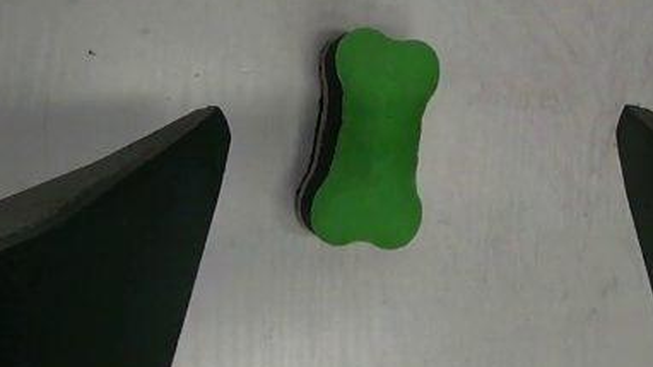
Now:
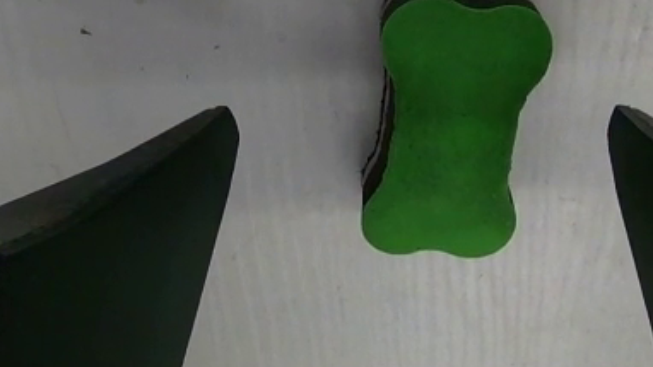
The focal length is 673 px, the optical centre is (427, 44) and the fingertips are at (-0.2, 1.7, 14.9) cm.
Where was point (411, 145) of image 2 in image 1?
[351, 139]
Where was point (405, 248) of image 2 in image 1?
[343, 239]
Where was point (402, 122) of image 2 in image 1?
[347, 118]
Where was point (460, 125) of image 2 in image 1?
[385, 124]
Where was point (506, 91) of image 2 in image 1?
[413, 99]
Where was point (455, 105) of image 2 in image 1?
[381, 107]
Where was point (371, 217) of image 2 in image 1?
[320, 206]
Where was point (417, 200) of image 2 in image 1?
[354, 189]
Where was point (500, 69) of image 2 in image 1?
[409, 82]
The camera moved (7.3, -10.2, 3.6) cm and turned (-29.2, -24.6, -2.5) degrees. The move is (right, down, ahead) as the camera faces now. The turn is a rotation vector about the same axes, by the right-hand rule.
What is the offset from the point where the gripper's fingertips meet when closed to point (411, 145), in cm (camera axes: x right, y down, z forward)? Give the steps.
Match in image 1: (351, 139)
Lens distortion: small
Corrected for the turn = (351, 139) rotated by (29.2, 24.6, 2.5) degrees = (663, -223)
Shift in y = -223 − 145 = -368 px
Pixels from centre = -223 − 44 = -267 px
Depth = (focal length × move down − pixels from centre × move ahead) ÷ shift = (673 × (-10.2) − (-267) × 3.6) ÷ (-368) = (-6864.6 − (-961.2)) ÷ (-368) = -5903.4 ÷ (-368) = 16.0 cm
Right of the camera = (x − centre x) × depth ÷ focal length = (411 − 427) × 16.0 ÷ 673 = -0.4 cm
Down from the camera = (y − centre y) × depth ÷ focal length = (145 − 44) × 16.0 ÷ 673 = 2.4 cm
Offset = (right, down, depth) − fingertips = (-0.4, 2.4, 16.0) − (-0.2, 1.7, 14.9) = (-0.2, 0.7, 1.1) cm
If I closed now, would that point be between the fingertips? maybe
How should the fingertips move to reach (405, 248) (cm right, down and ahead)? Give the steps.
Match in image 1: (343, 239)
Lens distortion: small
Corrected for the turn = (343, 239) rotated by (29.2, 24.6, 2.5) degrees = (644, -114)
Shift in y = -114 − 248 = -362 px
Pixels from centre = -114 − 44 = -158 px
Depth = (focal length × move down − pixels from centre × move ahead) ÷ shift = (673 × (-10.2) − (-158) × 3.6) ÷ (-362) = (-6864.6 − (-568.8)) ÷ (-362) = -6295.8 ÷ (-362) = 17.4 cm
Right of the camera = (x − centre x) × depth ÷ focal length = (405 − 427) × 17.4 ÷ 673 = -0.6 cm
Down from the camera = (y − centre y) × depth ÷ focal length = (248 − 44) × 17.4 ÷ 673 = 5.3 cm
Offset = (right, down, depth) − fingertips = (-0.6, 5.3, 17.4) − (-0.2, 1.7, 14.9) = (-0.4, 3.6, 2.5) cm
If I closed now, would that point be between the fingertips? no
